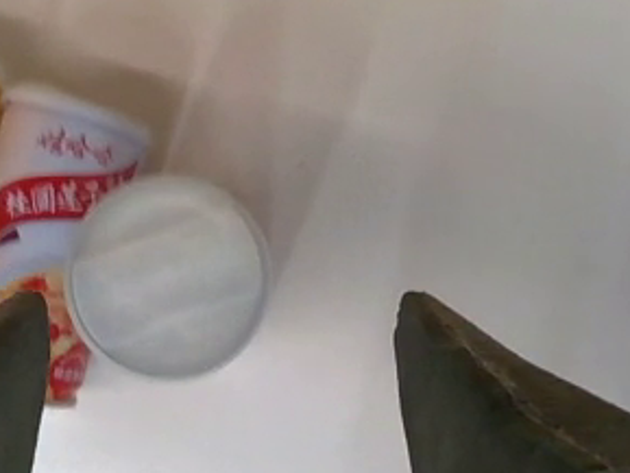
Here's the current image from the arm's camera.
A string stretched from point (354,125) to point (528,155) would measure 82 millimeters.
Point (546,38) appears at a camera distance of 415 millimeters.
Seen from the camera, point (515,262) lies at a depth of 401 millimeters.
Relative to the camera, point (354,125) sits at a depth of 403 millimeters.
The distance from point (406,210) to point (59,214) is 160 millimeters.
